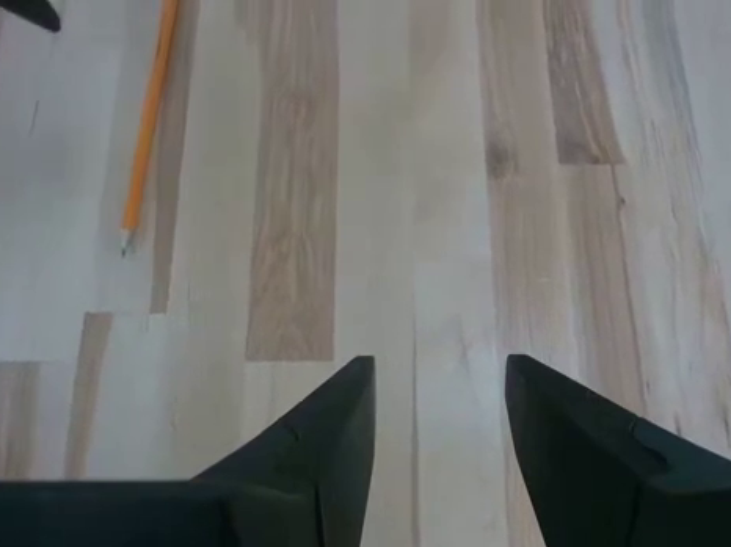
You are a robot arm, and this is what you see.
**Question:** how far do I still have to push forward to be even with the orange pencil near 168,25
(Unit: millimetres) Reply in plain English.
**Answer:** In the pointing direction, the distance still to close between the jaws and the orange pencil near 168,25 is 256 mm.

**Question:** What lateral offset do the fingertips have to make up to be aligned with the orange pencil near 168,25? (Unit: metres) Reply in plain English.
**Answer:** Lining my fingers up with the orange pencil near 168,25 takes a sideways move of 0.151 m to the left.

